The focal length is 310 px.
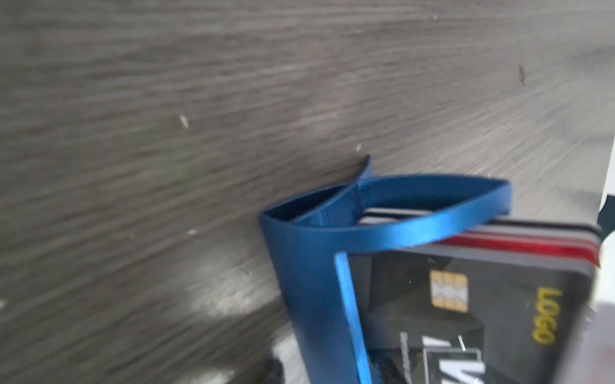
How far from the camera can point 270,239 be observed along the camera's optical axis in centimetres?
8.0

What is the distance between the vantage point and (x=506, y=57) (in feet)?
0.48

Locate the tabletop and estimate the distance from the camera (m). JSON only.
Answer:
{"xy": [67, 132], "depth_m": 0.055}

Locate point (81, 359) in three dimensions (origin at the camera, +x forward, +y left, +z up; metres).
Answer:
(0.061, 0.045, -0.032)

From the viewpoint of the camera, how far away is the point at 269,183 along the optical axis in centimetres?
8.0

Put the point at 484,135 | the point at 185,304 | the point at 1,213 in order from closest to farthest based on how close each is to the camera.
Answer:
the point at 1,213, the point at 185,304, the point at 484,135

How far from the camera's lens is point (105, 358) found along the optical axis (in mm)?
64

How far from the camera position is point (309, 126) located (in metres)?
0.09

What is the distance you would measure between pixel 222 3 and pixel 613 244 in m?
0.61

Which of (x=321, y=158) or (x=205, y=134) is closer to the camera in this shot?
(x=205, y=134)

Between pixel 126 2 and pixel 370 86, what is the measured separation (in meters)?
0.06

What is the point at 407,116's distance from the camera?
10.8 cm

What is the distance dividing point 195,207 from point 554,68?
22.7cm

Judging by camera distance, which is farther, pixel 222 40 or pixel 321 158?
pixel 321 158

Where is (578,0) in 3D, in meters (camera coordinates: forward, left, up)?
(0.192, -0.172, 0.113)

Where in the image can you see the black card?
(469,346)

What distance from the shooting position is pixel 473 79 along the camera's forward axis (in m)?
0.13

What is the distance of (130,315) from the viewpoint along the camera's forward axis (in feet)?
0.21

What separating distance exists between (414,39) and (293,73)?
5.0cm
